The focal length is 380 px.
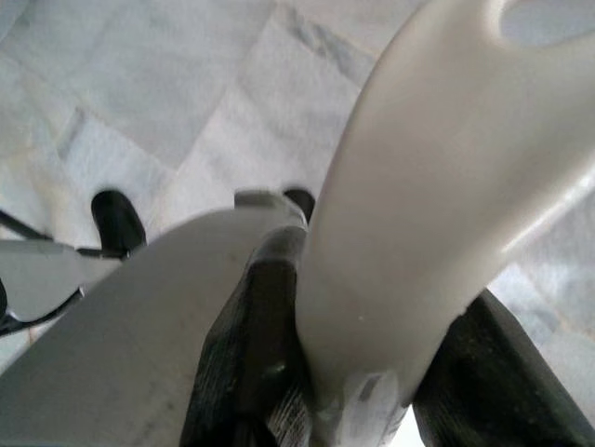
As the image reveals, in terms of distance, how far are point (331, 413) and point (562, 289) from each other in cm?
66.0

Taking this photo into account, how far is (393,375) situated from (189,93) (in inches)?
24.60

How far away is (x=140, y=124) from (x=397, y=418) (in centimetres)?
65.4

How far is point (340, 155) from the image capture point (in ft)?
0.201

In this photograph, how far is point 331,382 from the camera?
0.061 meters

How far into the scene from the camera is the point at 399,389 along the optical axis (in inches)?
2.46

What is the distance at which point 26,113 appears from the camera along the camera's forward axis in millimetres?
646

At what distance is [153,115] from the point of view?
24.45 inches

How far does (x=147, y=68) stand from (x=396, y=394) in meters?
0.666

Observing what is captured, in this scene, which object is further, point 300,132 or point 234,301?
point 300,132

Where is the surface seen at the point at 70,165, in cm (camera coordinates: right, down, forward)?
(-39.5, -9.5, 65.2)

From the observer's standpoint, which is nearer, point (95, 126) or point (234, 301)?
point (234, 301)

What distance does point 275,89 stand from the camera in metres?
0.595

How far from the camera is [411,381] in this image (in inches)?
2.44

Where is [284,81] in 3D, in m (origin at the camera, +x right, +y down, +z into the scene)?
(-0.022, -0.217, 0.592)

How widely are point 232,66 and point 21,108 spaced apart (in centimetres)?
37.8

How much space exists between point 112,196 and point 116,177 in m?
0.125

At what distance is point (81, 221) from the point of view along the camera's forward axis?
67.1 centimetres

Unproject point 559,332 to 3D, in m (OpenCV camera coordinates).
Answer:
(0.416, 0.179, 0.598)

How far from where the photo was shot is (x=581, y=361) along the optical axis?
0.603 metres

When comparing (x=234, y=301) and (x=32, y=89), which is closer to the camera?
(x=234, y=301)
